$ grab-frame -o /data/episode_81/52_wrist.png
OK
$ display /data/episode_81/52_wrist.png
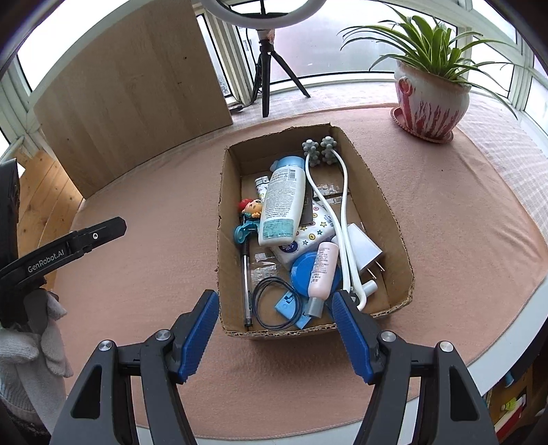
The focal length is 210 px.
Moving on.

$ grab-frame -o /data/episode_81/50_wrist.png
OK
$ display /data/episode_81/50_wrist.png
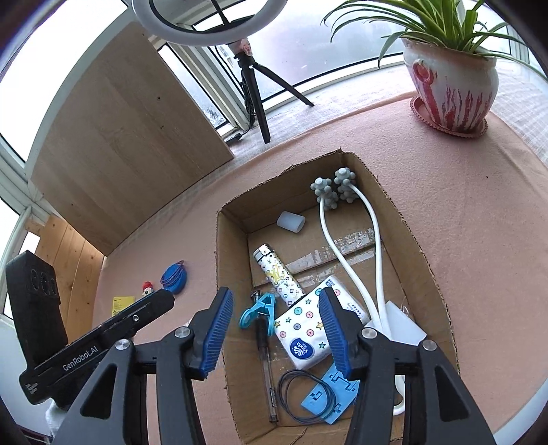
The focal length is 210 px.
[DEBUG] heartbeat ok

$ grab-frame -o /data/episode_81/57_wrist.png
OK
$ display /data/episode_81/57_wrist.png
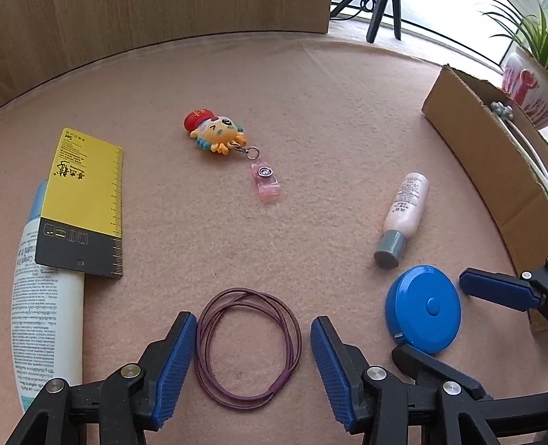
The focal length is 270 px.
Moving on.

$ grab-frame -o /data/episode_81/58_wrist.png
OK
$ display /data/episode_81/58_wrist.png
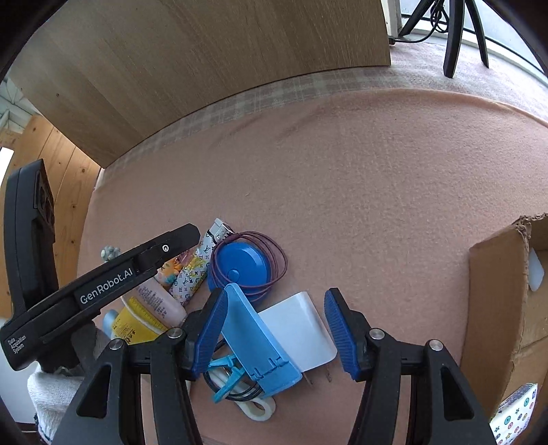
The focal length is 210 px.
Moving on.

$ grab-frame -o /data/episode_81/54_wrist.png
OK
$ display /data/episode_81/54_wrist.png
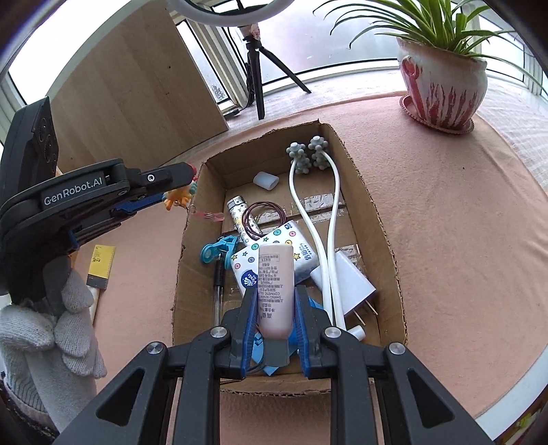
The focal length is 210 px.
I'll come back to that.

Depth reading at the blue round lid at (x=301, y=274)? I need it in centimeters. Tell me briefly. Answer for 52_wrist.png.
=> 20.1 centimetres or so.
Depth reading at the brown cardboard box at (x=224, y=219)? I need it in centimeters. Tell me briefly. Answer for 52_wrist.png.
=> 22.7 centimetres or so.
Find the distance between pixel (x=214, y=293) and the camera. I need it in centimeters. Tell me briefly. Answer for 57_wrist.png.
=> Somewhere near 12.4 centimetres.
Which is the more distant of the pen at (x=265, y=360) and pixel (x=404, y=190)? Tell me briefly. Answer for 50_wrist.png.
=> Looks like pixel (x=404, y=190).
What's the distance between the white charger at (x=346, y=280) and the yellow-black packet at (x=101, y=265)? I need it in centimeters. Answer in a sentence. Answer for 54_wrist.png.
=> That's roughly 43.6 centimetres.
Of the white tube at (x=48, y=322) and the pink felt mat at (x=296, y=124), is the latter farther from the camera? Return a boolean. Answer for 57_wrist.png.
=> true
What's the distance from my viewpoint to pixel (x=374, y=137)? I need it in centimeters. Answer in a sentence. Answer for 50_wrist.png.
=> Pixel (x=374, y=137) sits about 27.4 centimetres away.
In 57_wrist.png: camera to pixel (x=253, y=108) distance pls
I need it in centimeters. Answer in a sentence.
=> I'd estimate 20.1 centimetres.
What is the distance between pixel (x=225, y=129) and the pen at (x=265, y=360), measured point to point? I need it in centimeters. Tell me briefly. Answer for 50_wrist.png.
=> Around 51.5 centimetres.
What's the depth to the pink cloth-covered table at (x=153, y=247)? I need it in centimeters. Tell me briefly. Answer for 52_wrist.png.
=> Roughly 30.1 centimetres from the viewpoint.
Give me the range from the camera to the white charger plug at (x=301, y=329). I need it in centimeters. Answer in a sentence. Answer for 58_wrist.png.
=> That's 11.2 centimetres.
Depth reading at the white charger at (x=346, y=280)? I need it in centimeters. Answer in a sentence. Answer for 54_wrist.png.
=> The camera is 15.1 centimetres from the white charger at (x=346, y=280).
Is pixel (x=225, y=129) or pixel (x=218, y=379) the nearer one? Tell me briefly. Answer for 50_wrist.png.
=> pixel (x=218, y=379)
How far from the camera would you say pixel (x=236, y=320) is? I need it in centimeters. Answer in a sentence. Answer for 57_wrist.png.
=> Pixel (x=236, y=320) sits about 11.9 centimetres away.
